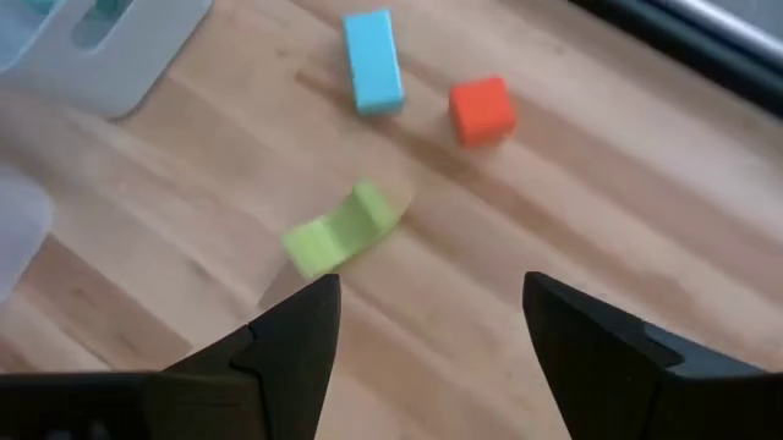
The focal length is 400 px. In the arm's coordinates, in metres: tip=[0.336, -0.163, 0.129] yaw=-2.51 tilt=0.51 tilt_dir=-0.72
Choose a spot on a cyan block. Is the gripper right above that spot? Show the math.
Cyan block: pixel (379, 93)
Spot straight below the gripper: (444, 280)
Gap right in the image ≈ -0.038 m
Gap up in the image ≈ 0.114 m
Image right, in the arm's axes = (cos(yaw), sin(yaw)) = (cos(-2.51), sin(-2.51)) = (-0.807, -0.590)
Image up, in the arm's axes = (-sin(yaw), cos(yaw)) = (0.590, -0.807)
Move = gap right × image right + gap up × image up = -0.038 × (-0.807, -0.590) + 0.114 × (0.590, -0.807) = (0.098, -0.070) m
Target = tip + move = (0.336, -0.163) + (0.098, -0.070) = (0.434, -0.233) m
Distance to move = √(0.098² + (-0.070)²) = 0.120 m
Lined up (within 0.02 m)? 0.120 ≥ 0.02, so no
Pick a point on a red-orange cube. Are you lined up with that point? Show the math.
Red-orange cube: pixel (480, 102)
Spot straight below the gripper: (444, 280)
Gap right in the image ≈ 0.021 m
Gap up in the image ≈ 0.100 m
Image right, in the arm's axes = (cos(yaw), sin(yaw)) = (cos(-2.51), sin(-2.51)) = (-0.807, -0.590)
Image up, in the arm's axes = (-sin(yaw), cos(yaw)) = (0.590, -0.807)
Move = gap right × image right + gap up × image up = 0.021 × (-0.807, -0.590) + 0.100 × (0.590, -0.807) = (0.042, -0.093) m
Target = tip + move = (0.336, -0.163) + (0.042, -0.093) = (0.378, -0.256) m
Distance to move = √(0.042² + (-0.093)²) = 0.102 m
Lined up (within 0.02 m)? 0.102 ≥ 0.02, so no
